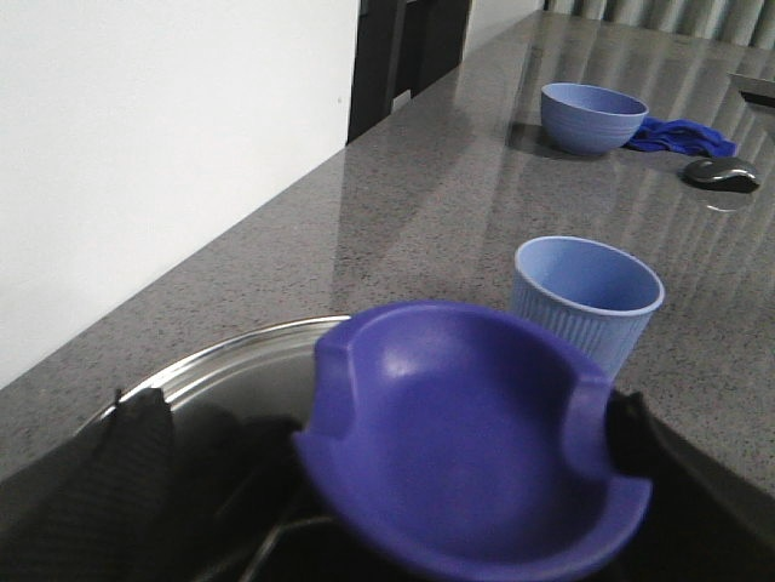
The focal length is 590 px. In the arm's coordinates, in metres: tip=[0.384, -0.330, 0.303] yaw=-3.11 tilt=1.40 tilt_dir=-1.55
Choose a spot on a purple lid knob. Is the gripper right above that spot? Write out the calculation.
Purple lid knob: at (471, 448)
Spot straight below the gripper: (386, 436)
Offset right in the picture ≈ 0.015 m
Offset up in the picture ≈ -0.007 m
Picture right, in the arm's axes = (cos(yaw), sin(yaw)) = (cos(-3.11), sin(-3.11)) = (-1.000, -0.032)
Picture up, in the arm's axes = (-sin(yaw), cos(yaw)) = (0.032, -1.000)
Move = offset right · picture right + offset up · picture up = 0.015 · (-1.000, -0.032) + (-0.007) · (0.032, -1.000) = (-0.015, 0.007) m
Goal = tip + move = (0.384, -0.330) + (-0.015, 0.007) = (0.369, -0.323) m
Length of the move = √((-0.015)² + 0.007²) = 0.017 m
Lined up (within 0.02 m)? 0.017 < 0.02, so yes
